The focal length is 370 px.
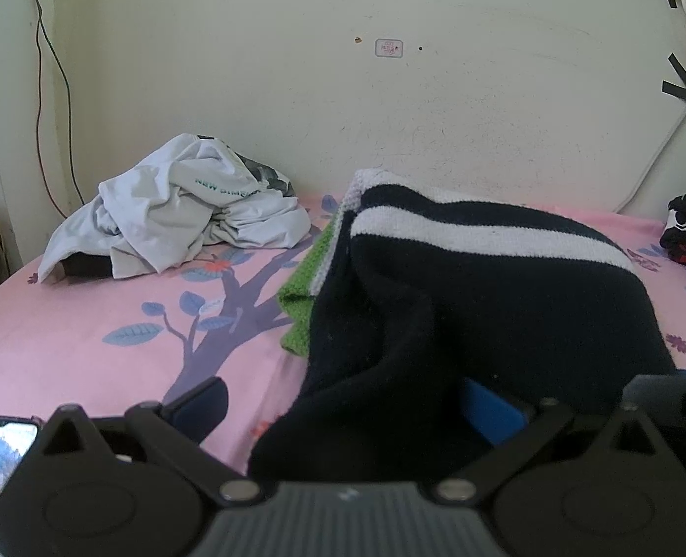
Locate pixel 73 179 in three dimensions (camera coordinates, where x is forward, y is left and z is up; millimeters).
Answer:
(515, 483, 185)

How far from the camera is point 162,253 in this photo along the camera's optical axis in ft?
0.984

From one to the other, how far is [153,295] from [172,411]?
206 mm

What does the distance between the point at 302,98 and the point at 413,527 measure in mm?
487

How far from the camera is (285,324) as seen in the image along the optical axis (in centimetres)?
24.0

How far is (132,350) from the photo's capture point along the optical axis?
0.698 feet

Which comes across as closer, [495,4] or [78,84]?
[495,4]

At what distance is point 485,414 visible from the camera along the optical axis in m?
0.113

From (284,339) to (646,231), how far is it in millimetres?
556

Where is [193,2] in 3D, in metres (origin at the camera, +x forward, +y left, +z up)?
(0.380, 0.211, 0.392)

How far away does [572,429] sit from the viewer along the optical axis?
3.13 inches

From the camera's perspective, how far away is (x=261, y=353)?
0.214 metres

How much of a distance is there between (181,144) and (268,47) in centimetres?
17.1

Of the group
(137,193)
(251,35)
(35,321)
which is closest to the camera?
(35,321)

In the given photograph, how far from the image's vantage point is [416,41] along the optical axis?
0.388 metres

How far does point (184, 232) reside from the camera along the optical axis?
12.87 inches

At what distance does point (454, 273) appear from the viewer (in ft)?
0.547

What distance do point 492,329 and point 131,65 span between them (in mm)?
593

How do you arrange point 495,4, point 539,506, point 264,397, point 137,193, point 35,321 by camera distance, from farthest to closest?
point 495,4
point 137,193
point 35,321
point 264,397
point 539,506

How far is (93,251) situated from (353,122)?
0.343m

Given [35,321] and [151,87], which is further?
[151,87]

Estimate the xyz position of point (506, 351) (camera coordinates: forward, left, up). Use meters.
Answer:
(0.145, -0.070, -0.031)

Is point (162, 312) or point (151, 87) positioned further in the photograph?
point (151, 87)
